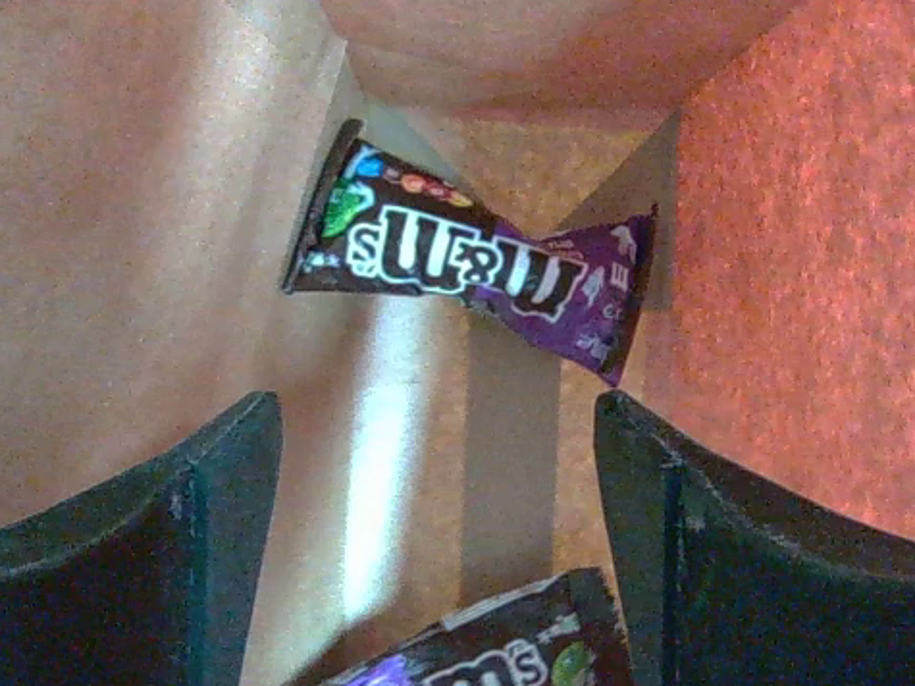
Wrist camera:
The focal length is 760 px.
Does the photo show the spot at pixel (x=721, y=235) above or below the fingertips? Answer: above
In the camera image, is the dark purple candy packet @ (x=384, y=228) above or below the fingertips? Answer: above
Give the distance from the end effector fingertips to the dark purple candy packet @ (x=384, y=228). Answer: 9.2 centimetres
